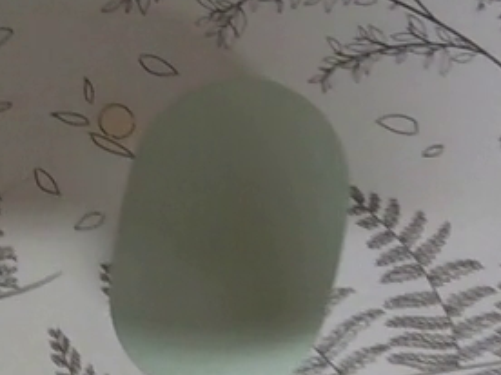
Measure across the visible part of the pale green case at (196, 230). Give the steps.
Actual size ≈ 4.0 cm
Opposite edges: (120, 214), (338, 261)
Size in pixels = √((338 − 120)² + (261 − 214)²) = 223 px
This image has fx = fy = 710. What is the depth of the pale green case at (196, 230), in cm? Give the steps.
Distance from the camera = focal length × actual size / size in pixels = 710 × 4.0 / 223 = 12.7 cm
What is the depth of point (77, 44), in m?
0.147
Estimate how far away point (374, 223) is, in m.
0.150
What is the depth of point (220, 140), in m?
0.124
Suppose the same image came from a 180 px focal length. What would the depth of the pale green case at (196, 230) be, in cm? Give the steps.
Distance from the camera = focal length × actual size / size in pixels = 180 × 4.0 / 223 = 3.2 cm
